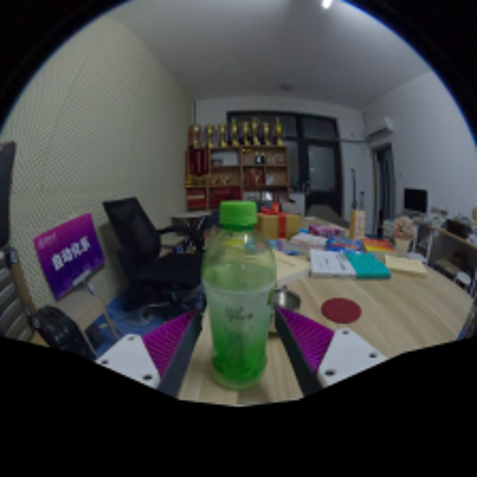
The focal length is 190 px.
To pick up the green bottle, how wide is it across? A rough figure will do. Tell me briefly. Approximately 50 millimetres.
closer one? the green bottle / the round red coaster
Answer in a sentence. Pretty sure it's the green bottle.
